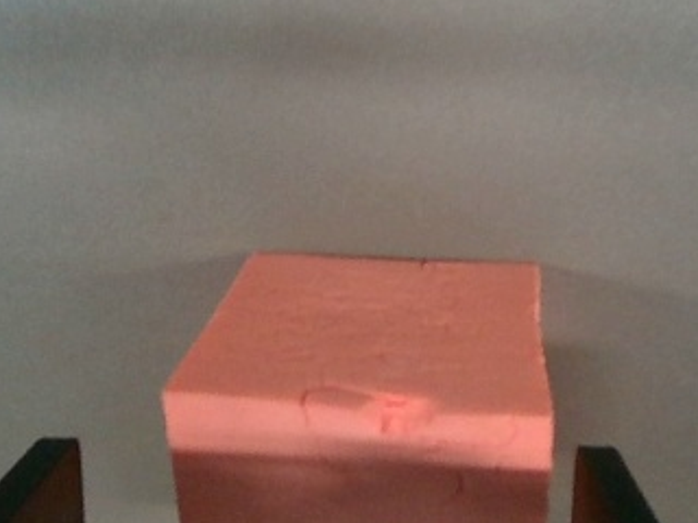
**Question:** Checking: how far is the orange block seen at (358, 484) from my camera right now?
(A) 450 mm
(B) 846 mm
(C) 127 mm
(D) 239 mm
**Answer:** C

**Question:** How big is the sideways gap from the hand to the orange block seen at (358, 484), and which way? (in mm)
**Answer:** 7 mm to the right.

